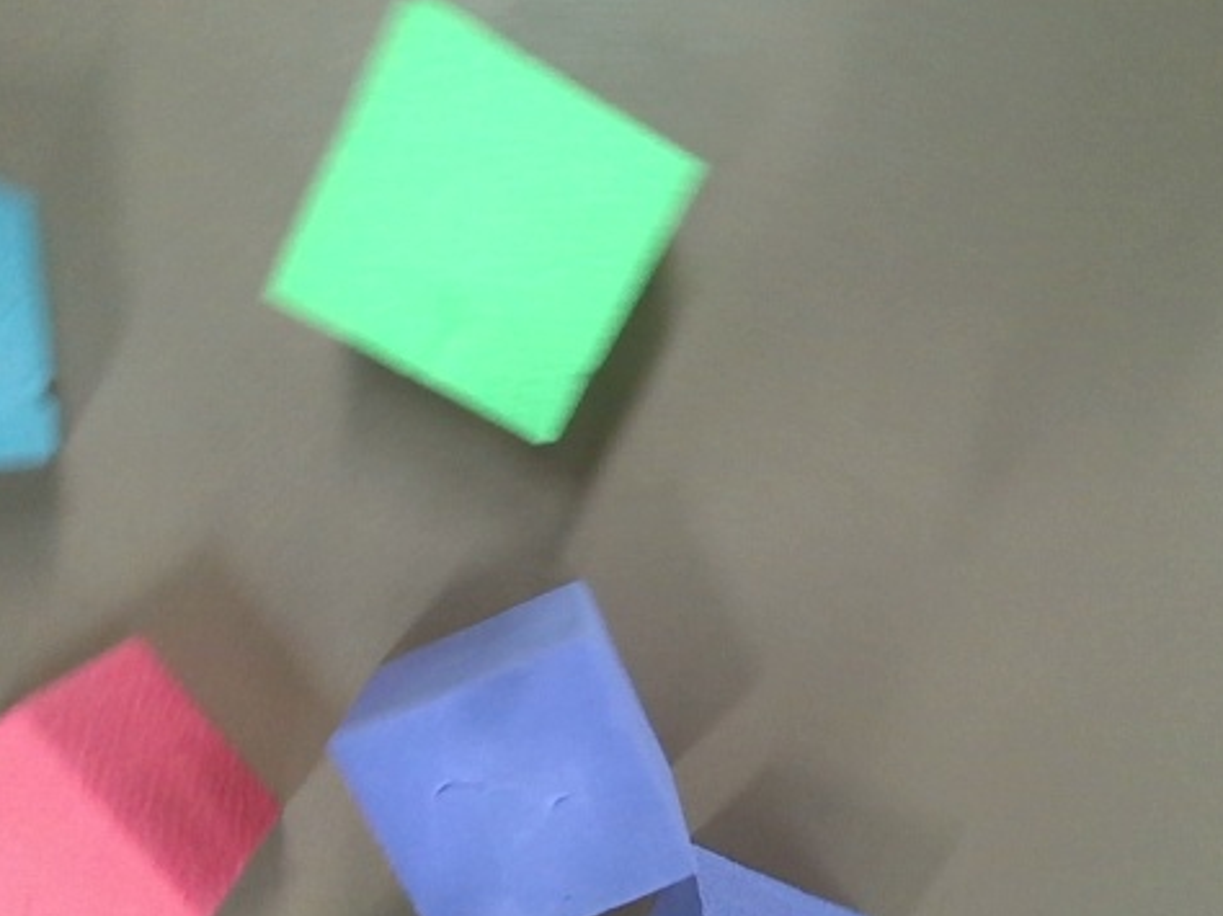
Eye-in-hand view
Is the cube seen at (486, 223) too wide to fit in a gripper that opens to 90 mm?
no
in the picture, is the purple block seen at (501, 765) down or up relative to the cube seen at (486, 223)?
down
